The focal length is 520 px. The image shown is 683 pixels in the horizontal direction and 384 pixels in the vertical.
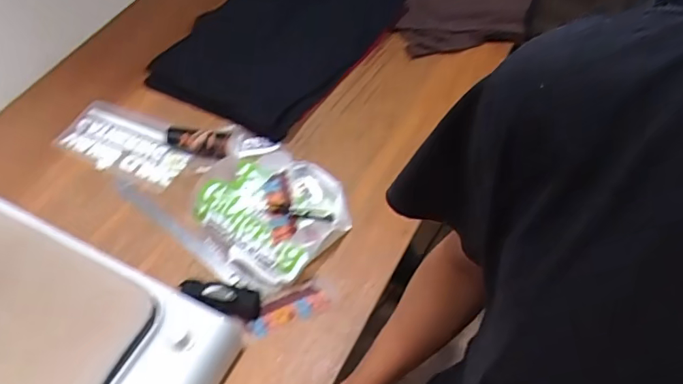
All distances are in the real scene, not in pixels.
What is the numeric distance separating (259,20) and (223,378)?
2.465ft

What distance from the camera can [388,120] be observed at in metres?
1.07

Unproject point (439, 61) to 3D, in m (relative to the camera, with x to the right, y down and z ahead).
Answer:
(0.220, -0.294, 1.168)

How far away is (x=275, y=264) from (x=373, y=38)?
2.211ft

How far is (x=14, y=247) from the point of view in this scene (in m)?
0.80

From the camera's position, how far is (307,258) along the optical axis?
0.84 meters

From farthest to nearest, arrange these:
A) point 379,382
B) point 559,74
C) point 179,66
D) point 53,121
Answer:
point 179,66 → point 53,121 → point 379,382 → point 559,74

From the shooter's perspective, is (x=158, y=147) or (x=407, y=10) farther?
(x=407, y=10)

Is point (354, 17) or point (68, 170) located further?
point (354, 17)

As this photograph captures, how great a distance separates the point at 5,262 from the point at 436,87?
853 mm

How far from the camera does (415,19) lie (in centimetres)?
123.1

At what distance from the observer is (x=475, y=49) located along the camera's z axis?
1.17m

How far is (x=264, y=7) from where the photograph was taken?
3.568 feet

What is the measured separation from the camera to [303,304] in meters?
0.82

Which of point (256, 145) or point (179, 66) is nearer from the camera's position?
point (256, 145)

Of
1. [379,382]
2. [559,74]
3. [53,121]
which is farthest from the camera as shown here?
[53,121]

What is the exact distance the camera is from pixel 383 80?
3.689 feet

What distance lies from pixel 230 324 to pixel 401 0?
0.84 meters

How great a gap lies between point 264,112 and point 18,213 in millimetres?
705

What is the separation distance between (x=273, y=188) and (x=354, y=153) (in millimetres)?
202

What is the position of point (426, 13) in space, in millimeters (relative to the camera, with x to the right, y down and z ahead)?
(202, -427, 1236)

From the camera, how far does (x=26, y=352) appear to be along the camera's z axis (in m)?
0.71

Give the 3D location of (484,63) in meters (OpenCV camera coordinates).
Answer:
(0.319, -0.285, 1.150)
